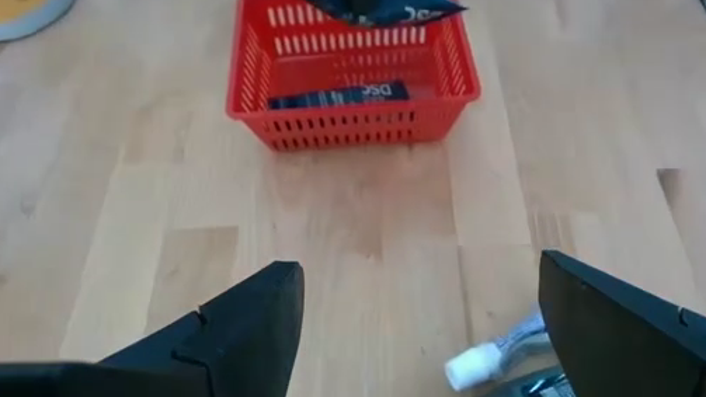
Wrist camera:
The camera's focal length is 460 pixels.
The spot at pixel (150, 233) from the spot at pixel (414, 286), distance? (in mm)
174
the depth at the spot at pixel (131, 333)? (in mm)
273
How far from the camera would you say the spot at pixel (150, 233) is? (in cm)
30.3
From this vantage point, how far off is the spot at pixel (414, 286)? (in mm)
273
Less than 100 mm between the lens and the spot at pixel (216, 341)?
yes
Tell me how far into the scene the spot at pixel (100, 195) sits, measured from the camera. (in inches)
12.6
